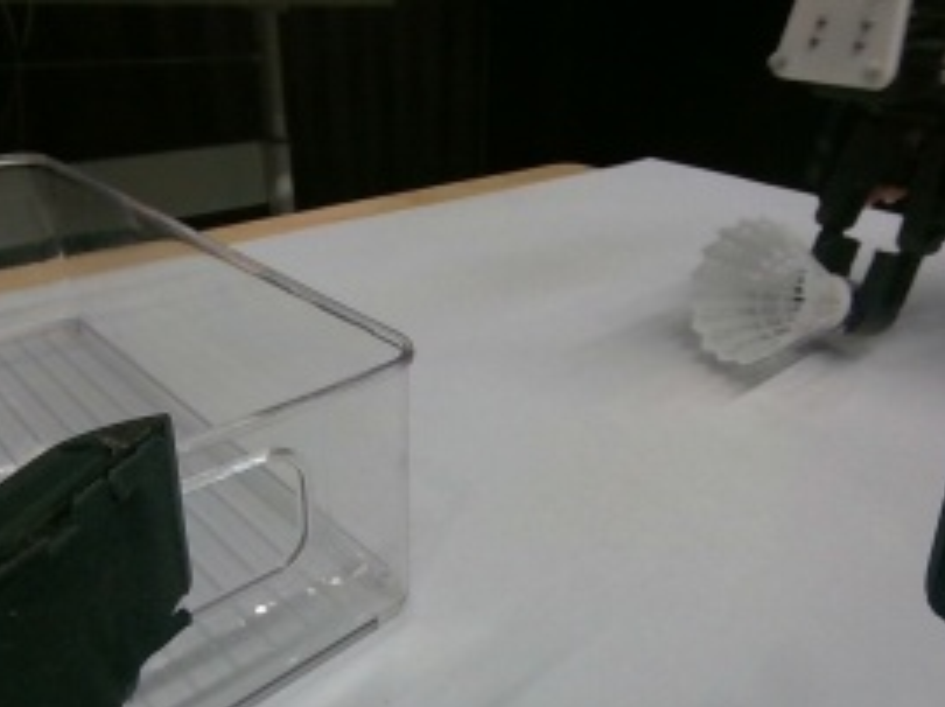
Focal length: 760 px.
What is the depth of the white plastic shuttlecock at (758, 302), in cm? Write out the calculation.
Actual size ≈ 6.6 cm
Endpoints: (715, 353), (805, 250)
Size in pixels = √((805 - 715)² + (353 - 250)²) = 137 px
Distance from the camera = focal length · actual size / size in pixels = 760 · 6.6 / 137 = 36.6 cm
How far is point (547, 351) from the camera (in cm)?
35.6
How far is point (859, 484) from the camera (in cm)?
27.3
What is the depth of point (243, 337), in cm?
23.2
